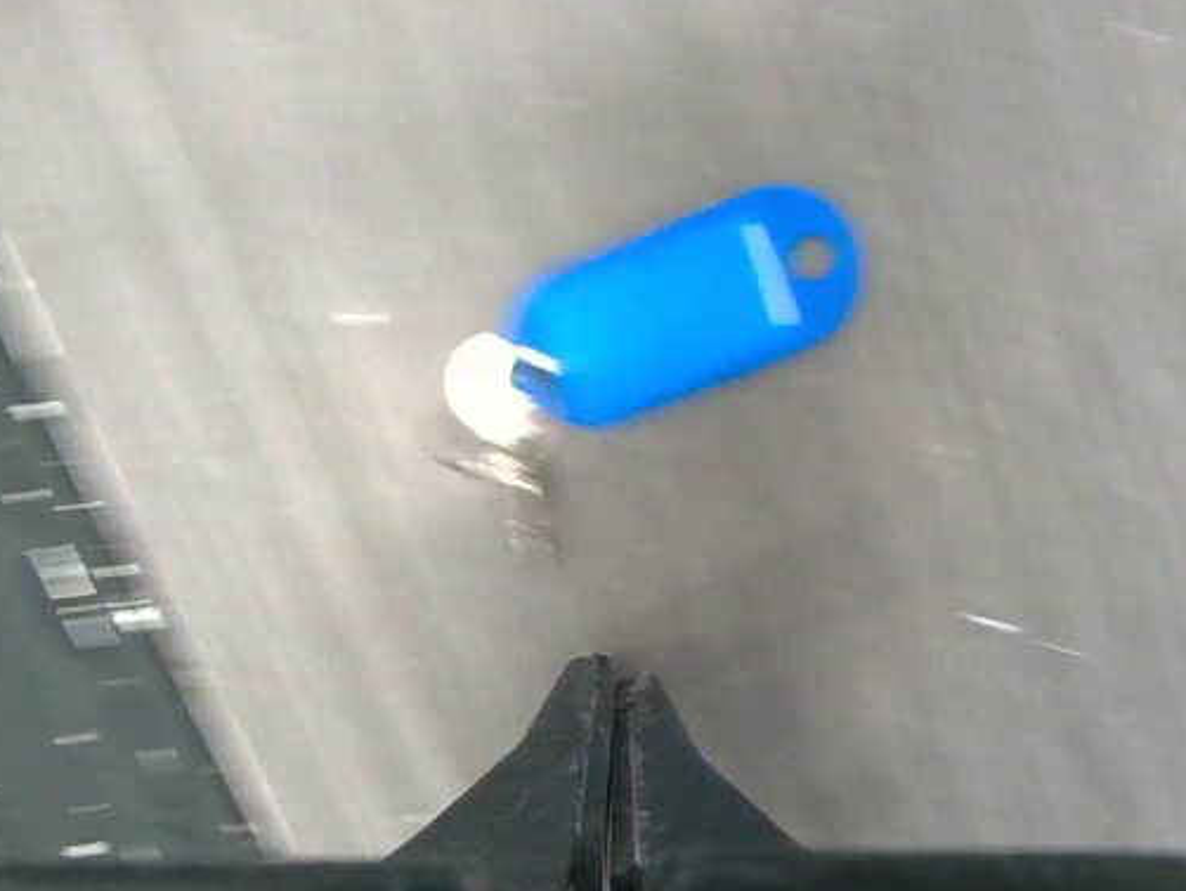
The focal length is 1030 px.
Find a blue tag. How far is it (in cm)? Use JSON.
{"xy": [717, 296], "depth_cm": 13.4}
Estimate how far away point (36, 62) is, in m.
0.135
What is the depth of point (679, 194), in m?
0.135
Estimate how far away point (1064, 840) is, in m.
0.154
